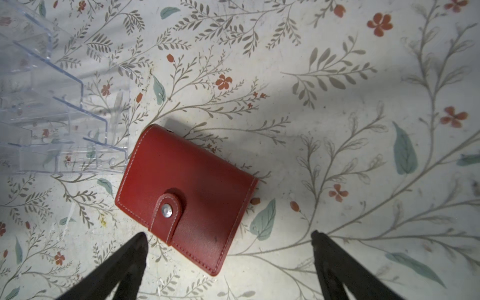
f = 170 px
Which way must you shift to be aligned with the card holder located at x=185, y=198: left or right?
I'm going with left.
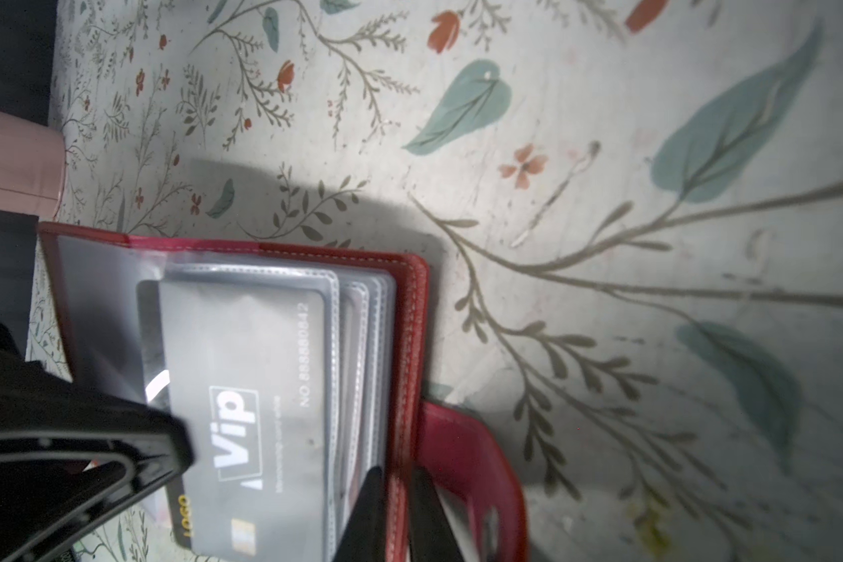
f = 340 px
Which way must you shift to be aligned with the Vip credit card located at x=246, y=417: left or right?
I'm going with left.
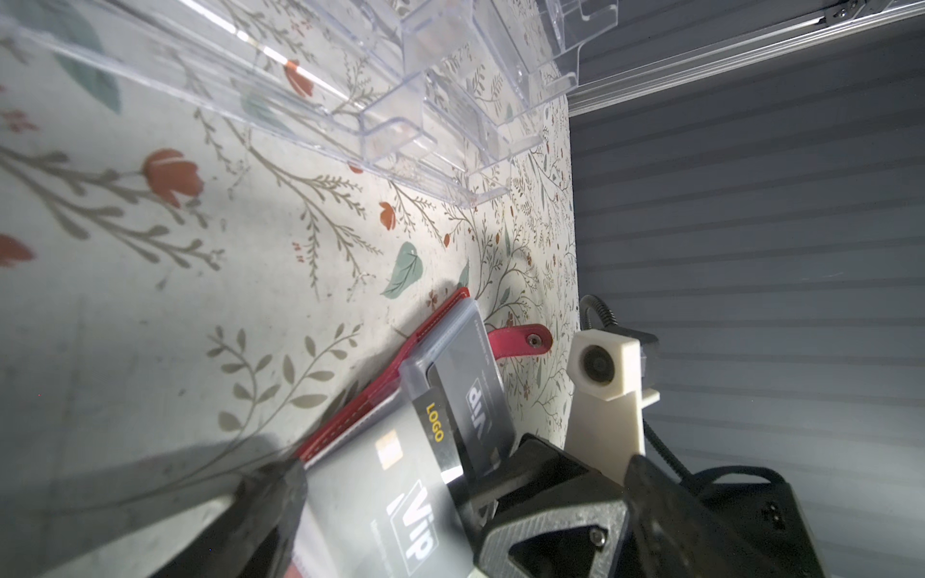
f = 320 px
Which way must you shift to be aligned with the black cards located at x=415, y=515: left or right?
I'm going with left.
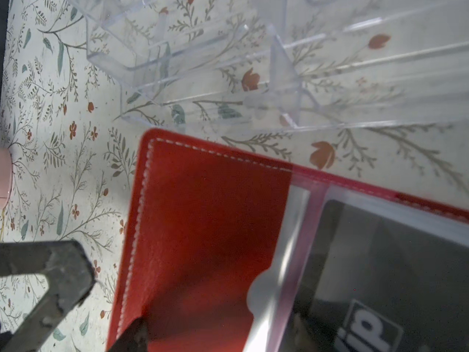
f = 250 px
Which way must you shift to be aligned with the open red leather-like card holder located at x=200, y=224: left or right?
I'm going with left.
